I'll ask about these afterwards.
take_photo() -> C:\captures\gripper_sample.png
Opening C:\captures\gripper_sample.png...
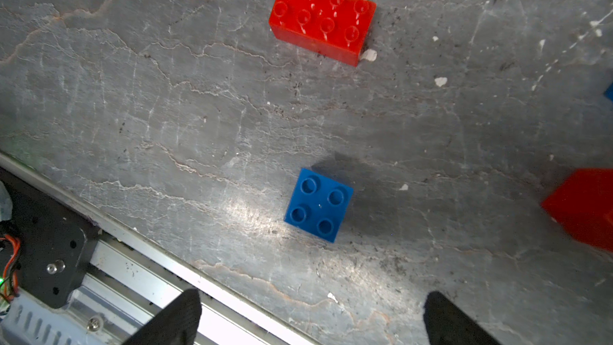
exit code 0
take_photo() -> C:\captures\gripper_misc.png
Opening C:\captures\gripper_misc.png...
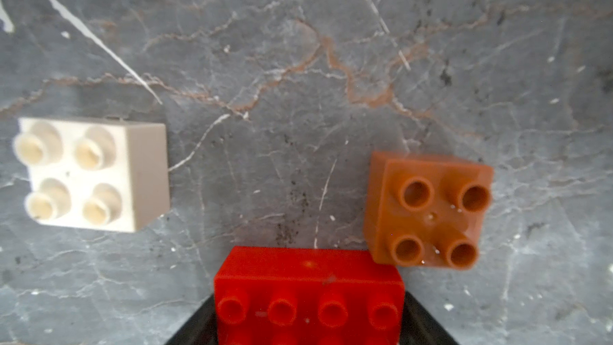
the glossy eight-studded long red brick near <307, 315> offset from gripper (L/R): Left 0.3cm.
